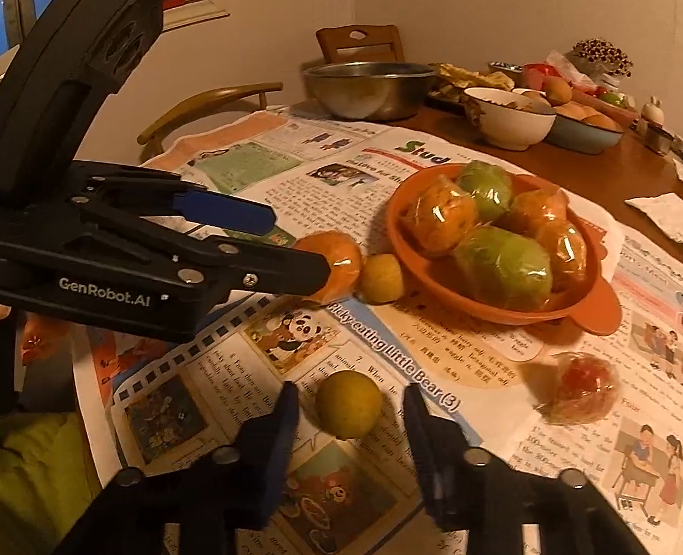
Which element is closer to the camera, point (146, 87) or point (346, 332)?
point (346, 332)

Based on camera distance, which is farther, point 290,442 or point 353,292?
point 353,292

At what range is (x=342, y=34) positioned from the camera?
0.958 metres

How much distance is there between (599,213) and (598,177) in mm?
138

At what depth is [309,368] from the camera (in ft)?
0.494

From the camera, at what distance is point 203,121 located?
94.5 cm

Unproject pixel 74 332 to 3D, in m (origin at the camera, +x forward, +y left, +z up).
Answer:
(0.176, 0.185, -0.033)

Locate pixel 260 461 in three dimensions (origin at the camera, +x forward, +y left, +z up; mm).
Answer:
(72, 20, -45)

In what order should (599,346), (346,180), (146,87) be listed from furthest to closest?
(146,87), (346,180), (599,346)

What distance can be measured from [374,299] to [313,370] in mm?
48

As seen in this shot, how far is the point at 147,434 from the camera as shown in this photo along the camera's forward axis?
0.125 metres

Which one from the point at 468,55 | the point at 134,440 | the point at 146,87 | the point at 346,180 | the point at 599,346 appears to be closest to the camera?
the point at 134,440

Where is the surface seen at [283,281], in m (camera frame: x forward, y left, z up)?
(0.125, 0.022, -0.001)

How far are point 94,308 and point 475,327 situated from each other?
0.162m

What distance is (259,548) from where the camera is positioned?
0.090m

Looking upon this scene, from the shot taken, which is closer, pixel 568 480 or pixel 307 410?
pixel 568 480

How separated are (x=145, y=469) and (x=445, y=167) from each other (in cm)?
26.8

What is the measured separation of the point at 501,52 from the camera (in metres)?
0.893

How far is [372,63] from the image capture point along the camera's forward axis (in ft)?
1.536

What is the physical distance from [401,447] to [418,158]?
257mm

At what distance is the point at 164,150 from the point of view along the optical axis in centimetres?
89.1

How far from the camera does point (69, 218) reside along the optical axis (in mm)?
72

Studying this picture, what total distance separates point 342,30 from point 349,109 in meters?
0.872
